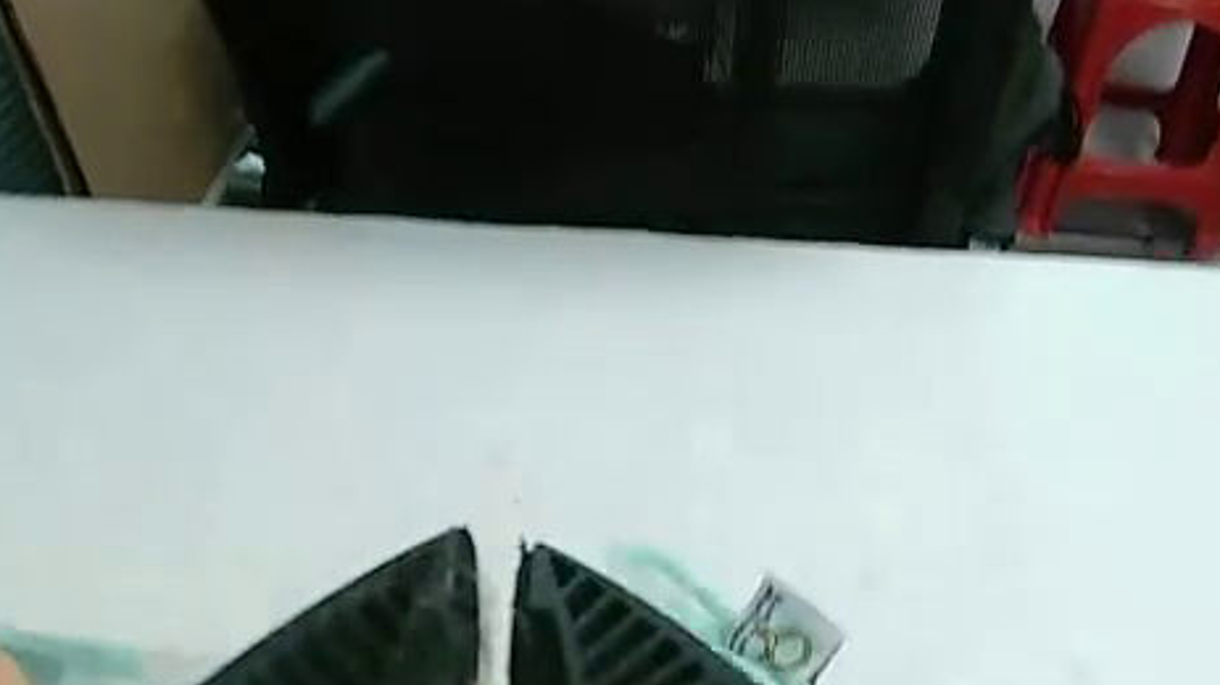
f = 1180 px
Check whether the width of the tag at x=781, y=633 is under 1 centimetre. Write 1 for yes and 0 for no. 0
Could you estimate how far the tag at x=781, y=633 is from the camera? Its depth is about 35.3 centimetres.
